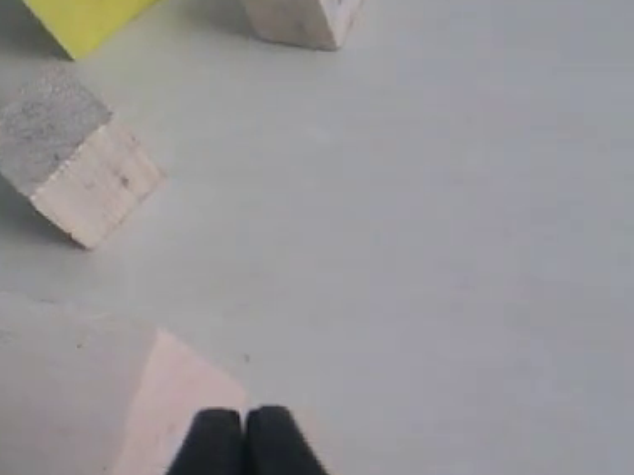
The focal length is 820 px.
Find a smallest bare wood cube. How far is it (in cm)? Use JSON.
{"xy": [59, 146], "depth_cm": 31.2}
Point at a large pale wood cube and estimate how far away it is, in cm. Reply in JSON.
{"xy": [47, 413], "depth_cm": 23.6}
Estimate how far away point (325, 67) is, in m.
0.361
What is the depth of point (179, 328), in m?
0.327
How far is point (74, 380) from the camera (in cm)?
23.8
